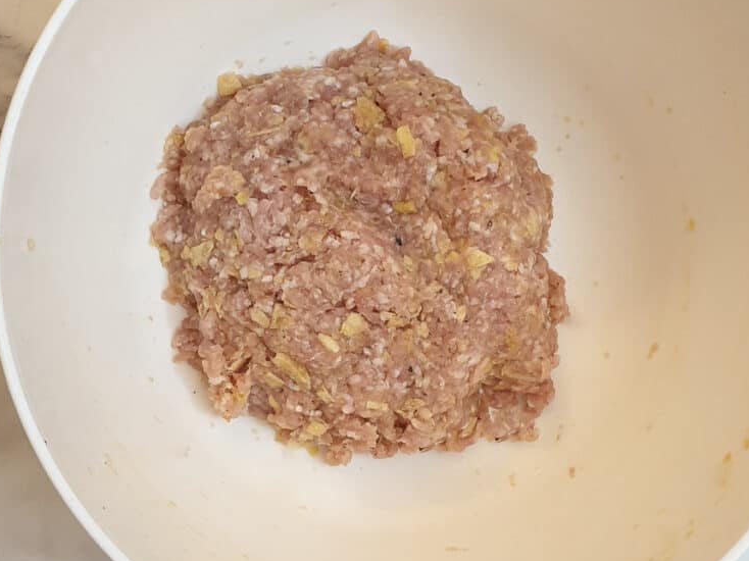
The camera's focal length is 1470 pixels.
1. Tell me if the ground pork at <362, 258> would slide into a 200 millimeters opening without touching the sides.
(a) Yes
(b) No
(a) Yes
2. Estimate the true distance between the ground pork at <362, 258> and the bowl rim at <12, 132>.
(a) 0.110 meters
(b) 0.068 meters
(a) 0.110 meters
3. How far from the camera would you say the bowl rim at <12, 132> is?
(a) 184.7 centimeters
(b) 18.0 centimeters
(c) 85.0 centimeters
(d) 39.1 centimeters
(d) 39.1 centimeters
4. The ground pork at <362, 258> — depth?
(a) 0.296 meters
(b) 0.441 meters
(b) 0.441 meters
